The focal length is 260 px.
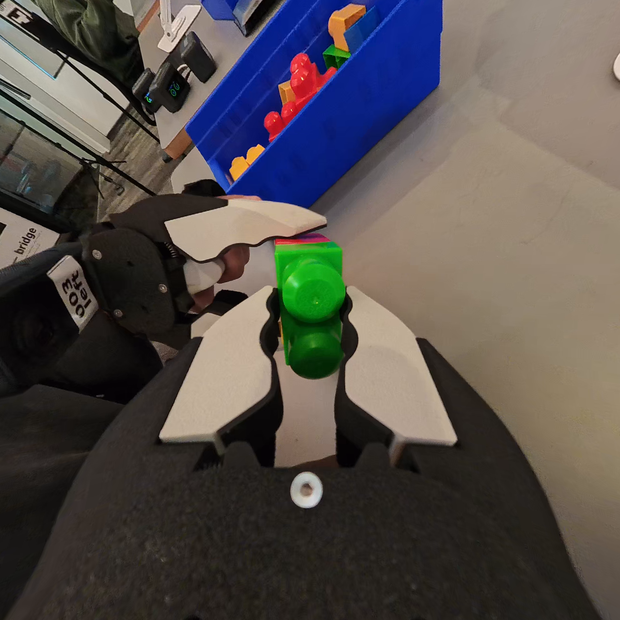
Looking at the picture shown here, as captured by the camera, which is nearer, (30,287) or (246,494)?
(246,494)

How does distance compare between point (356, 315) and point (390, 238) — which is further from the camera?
point (390, 238)

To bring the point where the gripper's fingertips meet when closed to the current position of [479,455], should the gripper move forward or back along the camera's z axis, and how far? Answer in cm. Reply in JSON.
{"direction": "back", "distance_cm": 8.5}

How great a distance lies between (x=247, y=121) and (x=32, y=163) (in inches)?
185.21

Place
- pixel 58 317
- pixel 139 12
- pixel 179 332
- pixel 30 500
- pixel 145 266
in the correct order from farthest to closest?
1. pixel 139 12
2. pixel 30 500
3. pixel 179 332
4. pixel 145 266
5. pixel 58 317

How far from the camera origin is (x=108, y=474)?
0.055 metres

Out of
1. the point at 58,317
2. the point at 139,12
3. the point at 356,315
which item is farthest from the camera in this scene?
the point at 139,12

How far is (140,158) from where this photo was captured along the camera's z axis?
303.5cm

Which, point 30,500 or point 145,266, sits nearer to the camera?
point 145,266

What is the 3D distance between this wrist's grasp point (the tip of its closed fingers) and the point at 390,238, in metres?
0.170

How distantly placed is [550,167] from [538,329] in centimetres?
14.0

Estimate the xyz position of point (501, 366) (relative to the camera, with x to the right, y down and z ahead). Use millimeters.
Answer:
(144, 43, 195)

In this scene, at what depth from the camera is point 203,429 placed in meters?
0.063

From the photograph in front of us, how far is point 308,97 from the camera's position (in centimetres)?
33.2

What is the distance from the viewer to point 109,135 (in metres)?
3.993

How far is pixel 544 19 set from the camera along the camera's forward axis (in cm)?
25.9

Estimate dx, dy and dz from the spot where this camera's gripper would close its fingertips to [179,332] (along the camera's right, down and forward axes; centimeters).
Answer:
(-9.2, 2.5, 4.1)

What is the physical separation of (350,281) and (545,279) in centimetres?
16.0

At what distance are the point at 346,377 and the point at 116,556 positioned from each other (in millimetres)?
58

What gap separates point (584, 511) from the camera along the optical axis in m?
0.154

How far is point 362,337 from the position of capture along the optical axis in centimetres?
9.3

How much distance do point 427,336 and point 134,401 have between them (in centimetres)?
21.7

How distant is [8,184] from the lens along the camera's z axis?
326.1 centimetres

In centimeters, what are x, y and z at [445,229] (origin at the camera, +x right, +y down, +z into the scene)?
(12.9, -7.7, 24.8)

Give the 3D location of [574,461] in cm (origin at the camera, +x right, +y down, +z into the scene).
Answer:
(16.5, 9.5, 16.2)

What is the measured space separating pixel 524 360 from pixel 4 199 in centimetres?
77.6

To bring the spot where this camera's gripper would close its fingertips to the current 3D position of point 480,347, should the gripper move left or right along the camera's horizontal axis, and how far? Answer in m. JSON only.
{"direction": "right", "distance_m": 0.135}
